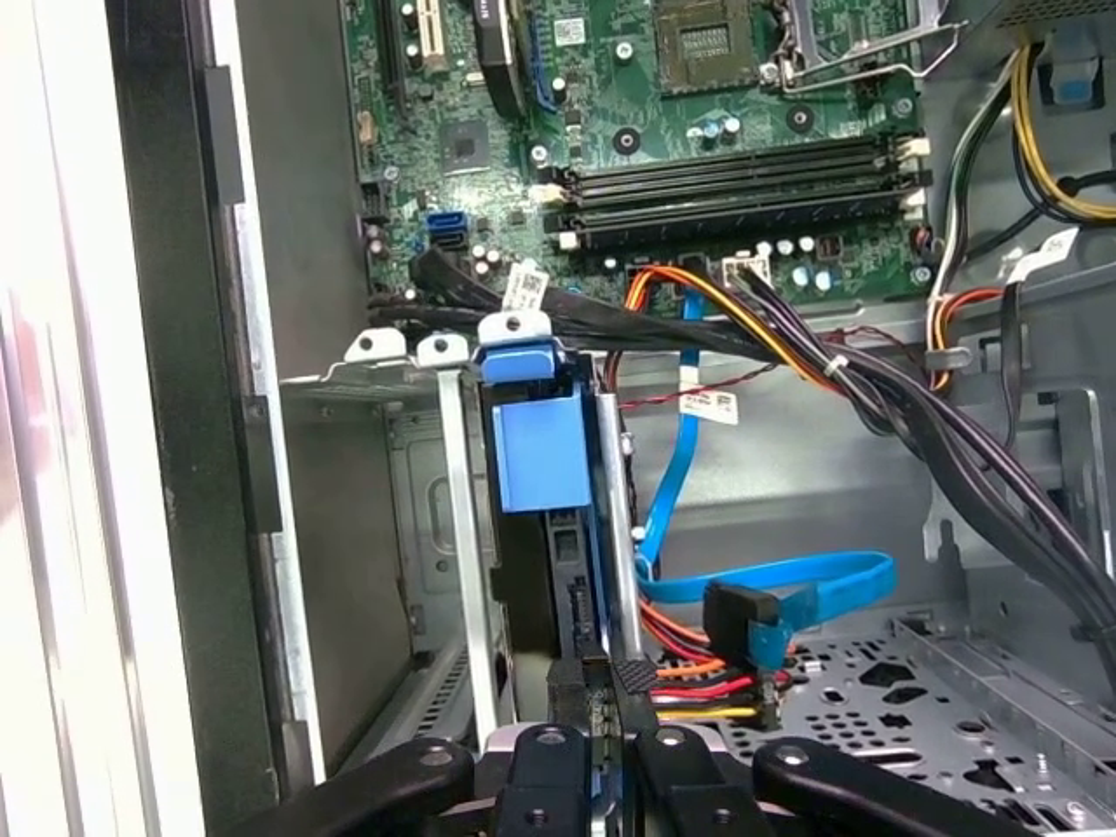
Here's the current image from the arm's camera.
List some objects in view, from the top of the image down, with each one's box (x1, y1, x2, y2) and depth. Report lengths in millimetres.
1. green motherboard: [344, 0, 928, 303]; 303 mm
2. black RAM slot: [375, 0, 406, 113]; 302 mm
3. CPU socket: [656, 0, 757, 94]; 299 mm
4. yellow cable: [1011, 45, 1116, 220]; 274 mm
5. black cable bundle: [942, 87, 1010, 291]; 290 mm
6. black cable bundle: [966, 138, 1116, 262]; 299 mm
7. black RAM slot: [563, 187, 910, 251]; 277 mm
8. black cable bundle: [368, 248, 772, 363]; 257 mm
9. yellow cable: [626, 265, 834, 391]; 247 mm
10. black cable bundle: [745, 276, 1116, 694]; 202 mm
11. black cable bundle: [999, 282, 1024, 450]; 232 mm
12. yellow cable: [931, 300, 952, 392]; 271 mm

